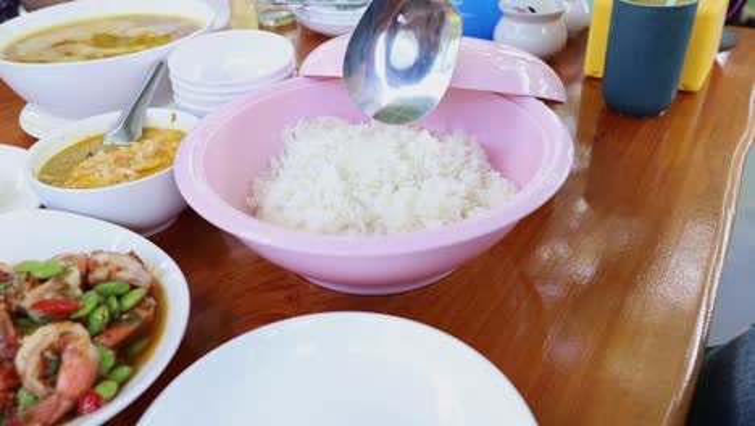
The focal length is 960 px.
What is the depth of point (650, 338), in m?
0.64
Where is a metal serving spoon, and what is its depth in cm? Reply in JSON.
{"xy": [136, 112], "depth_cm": 78.3}
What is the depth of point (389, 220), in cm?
68.8
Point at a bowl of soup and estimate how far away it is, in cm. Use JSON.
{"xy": [113, 171], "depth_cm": 72.7}
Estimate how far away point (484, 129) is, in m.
0.77
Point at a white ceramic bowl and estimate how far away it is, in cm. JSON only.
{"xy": [118, 199], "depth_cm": 69.3}
